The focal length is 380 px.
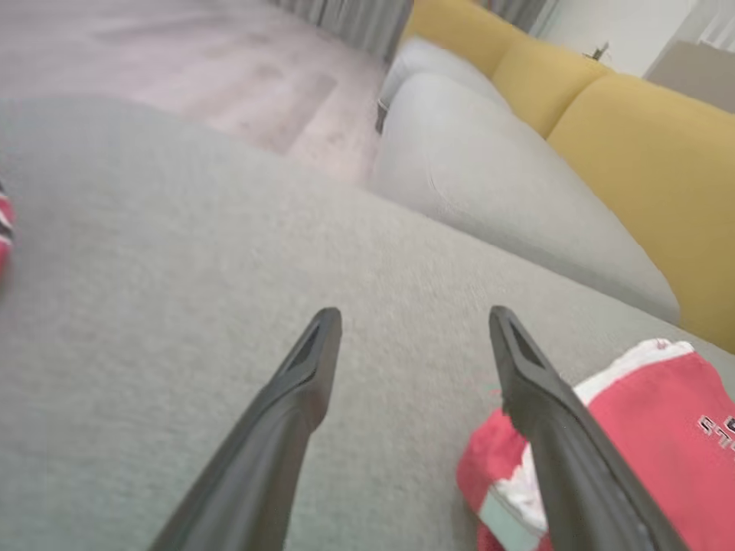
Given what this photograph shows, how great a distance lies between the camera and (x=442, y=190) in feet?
1.82

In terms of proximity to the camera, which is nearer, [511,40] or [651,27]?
[651,27]

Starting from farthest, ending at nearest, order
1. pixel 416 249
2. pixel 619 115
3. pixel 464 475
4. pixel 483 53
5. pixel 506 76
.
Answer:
pixel 483 53, pixel 506 76, pixel 619 115, pixel 416 249, pixel 464 475

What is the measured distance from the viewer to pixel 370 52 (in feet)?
10.61

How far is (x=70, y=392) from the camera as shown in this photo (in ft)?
0.45

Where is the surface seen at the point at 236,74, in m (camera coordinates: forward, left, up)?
(1.563, 0.511, 0.796)

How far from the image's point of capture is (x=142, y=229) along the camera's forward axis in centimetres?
21.0

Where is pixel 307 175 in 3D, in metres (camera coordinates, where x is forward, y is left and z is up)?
(0.336, 0.051, 0.087)

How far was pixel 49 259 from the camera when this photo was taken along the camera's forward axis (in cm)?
17.7

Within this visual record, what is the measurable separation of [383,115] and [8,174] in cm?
163.8

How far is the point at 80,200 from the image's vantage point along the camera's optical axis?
8.37 inches

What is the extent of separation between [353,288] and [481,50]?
2.76 meters

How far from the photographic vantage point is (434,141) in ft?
2.32

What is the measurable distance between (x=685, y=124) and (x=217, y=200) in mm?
1101

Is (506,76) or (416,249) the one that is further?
(506,76)

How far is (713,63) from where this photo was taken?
3.772ft

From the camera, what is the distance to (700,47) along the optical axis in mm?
1227

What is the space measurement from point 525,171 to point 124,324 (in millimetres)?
712

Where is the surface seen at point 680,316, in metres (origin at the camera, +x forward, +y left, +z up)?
(0.653, -0.616, -0.079)

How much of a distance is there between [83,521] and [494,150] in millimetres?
785

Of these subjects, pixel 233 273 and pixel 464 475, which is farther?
pixel 233 273

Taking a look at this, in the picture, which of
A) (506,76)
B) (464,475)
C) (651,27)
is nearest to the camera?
(464,475)

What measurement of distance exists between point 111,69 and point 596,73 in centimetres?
164.1
